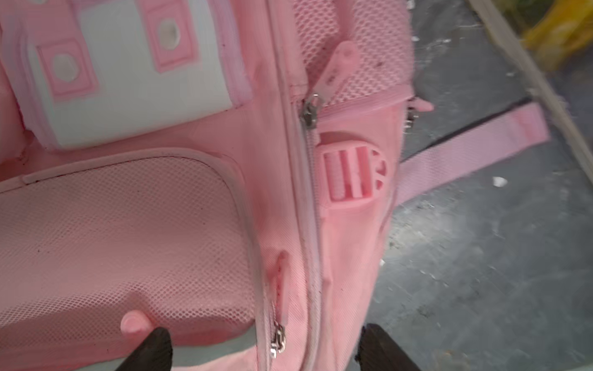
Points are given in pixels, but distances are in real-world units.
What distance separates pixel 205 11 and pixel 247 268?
0.121 m

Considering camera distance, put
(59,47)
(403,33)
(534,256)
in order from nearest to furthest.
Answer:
1. (59,47)
2. (403,33)
3. (534,256)

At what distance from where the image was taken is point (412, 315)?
9.07 inches

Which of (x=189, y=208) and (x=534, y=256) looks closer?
(x=189, y=208)

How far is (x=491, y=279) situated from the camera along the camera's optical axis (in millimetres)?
229

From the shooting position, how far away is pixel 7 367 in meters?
0.138

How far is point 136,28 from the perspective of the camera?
12.6 centimetres

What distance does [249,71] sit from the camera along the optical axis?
0.146 meters

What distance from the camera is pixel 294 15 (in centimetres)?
13.7

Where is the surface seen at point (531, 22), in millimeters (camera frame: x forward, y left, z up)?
(187, -142, 93)

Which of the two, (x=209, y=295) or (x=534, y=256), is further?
(x=534, y=256)

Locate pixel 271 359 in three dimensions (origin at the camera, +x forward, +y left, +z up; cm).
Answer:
(15.3, 1.4, -9.0)

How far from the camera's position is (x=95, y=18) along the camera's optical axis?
12.4 centimetres

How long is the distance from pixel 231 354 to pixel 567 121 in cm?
26.1

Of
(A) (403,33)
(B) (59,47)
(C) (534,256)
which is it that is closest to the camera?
(B) (59,47)

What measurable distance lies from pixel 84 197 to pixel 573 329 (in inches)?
13.92

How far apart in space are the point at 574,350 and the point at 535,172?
0.454 ft

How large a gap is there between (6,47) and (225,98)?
4.46 inches

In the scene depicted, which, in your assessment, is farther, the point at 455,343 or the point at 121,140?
the point at 455,343

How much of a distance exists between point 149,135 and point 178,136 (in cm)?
1.6

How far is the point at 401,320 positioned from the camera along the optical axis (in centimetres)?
23.1

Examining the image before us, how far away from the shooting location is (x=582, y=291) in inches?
9.23

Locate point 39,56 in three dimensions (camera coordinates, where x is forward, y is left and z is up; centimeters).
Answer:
(12.6, 13.0, 6.1)
